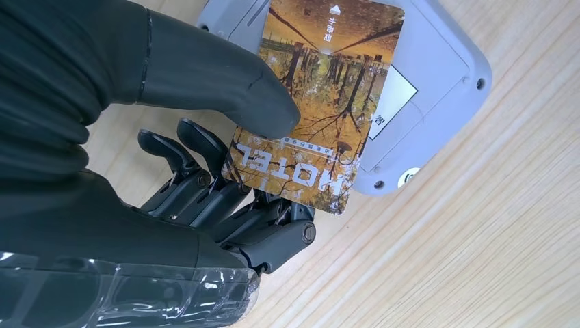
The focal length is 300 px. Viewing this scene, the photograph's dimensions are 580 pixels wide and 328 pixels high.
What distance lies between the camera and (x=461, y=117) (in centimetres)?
14.0

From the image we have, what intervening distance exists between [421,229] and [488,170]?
0.176 ft

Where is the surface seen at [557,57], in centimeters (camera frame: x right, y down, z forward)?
(14.5, -6.0, 15.8)

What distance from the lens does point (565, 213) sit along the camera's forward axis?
18.5cm

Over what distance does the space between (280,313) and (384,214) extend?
101 millimetres

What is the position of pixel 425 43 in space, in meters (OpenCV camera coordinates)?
(0.060, -0.055, 0.129)

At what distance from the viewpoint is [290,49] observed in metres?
0.127

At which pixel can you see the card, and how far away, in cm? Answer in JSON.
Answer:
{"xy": [319, 102], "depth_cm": 12.7}

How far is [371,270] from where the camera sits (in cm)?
19.6

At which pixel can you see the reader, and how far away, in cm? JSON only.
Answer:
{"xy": [430, 102], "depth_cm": 13.7}

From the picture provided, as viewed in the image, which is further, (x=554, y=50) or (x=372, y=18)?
(x=554, y=50)

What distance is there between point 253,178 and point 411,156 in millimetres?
79

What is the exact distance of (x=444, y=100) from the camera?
0.450ft

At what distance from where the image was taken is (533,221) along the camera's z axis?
18.7cm

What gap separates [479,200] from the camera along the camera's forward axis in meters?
0.182

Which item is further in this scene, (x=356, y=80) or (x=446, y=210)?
(x=446, y=210)

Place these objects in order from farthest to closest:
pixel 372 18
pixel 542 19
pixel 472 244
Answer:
1. pixel 472 244
2. pixel 542 19
3. pixel 372 18

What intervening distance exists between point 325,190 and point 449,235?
11.2cm

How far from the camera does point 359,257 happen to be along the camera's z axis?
0.634 feet
